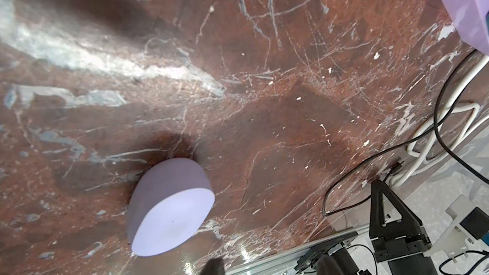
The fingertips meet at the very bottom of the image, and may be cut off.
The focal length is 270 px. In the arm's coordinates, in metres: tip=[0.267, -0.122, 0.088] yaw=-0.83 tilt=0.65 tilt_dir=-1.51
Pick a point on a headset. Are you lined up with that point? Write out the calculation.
Headset: pixel (169, 208)
Spot straight below the gripper: (192, 117)
Offset right in the picture ≈ -0.027 m
Offset up in the picture ≈ -0.027 m
Picture right, in the arm's axes = (cos(yaw), sin(yaw)) = (cos(-0.83), sin(-0.83)) = (0.675, -0.738)
Picture up, in the arm's axes = (-sin(yaw), cos(yaw)) = (0.738, 0.675)
Move = offset right * picture right + offset up * picture up = -0.027 * (0.675, -0.738) + (-0.027) * (0.738, 0.675) = (-0.038, 0.002) m
Target = tip + move = (0.267, -0.122) + (-0.038, 0.002) = (0.229, -0.120) m
Distance to move = sqrt((-0.038)^2 + 0.002^2) = 0.038 m
Lined up (within 0.02 m)? 0.038 >= 0.02, so no
